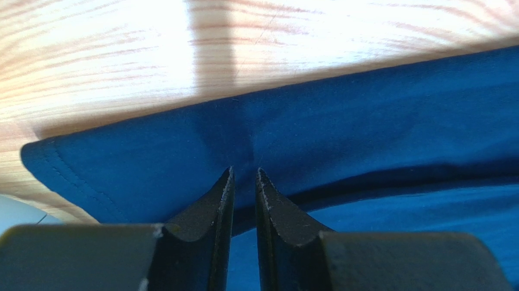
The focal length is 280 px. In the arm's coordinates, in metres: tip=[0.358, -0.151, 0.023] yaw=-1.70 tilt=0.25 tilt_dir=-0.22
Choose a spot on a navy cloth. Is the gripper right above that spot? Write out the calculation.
Navy cloth: pixel (375, 136)
Where the gripper would land: (244, 160)
Error right in the picture ≈ 0.069 m
Error up in the picture ≈ 0.017 m
Picture right, in the arm's axes = (cos(yaw), sin(yaw)) = (cos(-1.70), sin(-1.70)) = (-0.129, -0.992)
Picture up, in the arm's axes = (-sin(yaw), cos(yaw)) = (0.992, -0.129)
Move = error right × picture right + error up × picture up = 0.069 × (-0.129, -0.992) + 0.017 × (0.992, -0.129) = (0.008, -0.071) m
New position = tip + move = (0.358, -0.151) + (0.008, -0.071) = (0.366, -0.222) m
Length of the move = √(0.008² + (-0.071)²) = 0.071 m
Lined up (within 0.02 m)? 0.071 ≥ 0.02, so no
